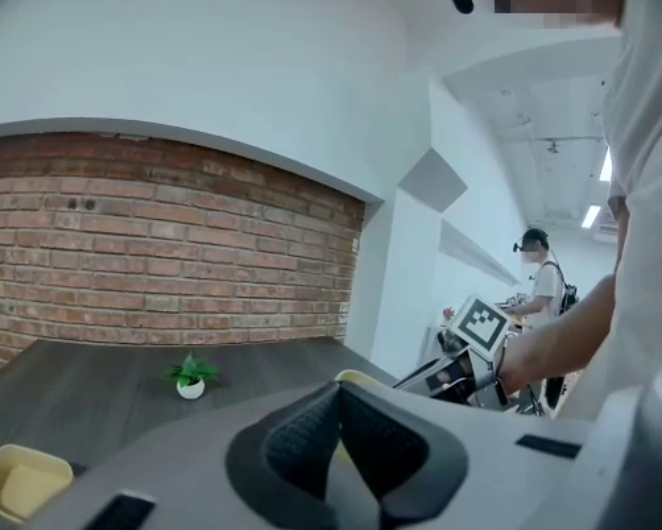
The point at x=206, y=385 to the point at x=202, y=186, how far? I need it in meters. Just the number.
0.606

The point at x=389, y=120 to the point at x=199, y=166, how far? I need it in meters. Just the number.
0.846

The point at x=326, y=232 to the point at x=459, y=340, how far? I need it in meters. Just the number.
0.711

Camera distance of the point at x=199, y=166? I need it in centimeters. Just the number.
57.0

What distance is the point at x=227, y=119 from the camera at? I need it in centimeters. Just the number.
48.4

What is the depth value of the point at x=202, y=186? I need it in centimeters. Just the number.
58.4

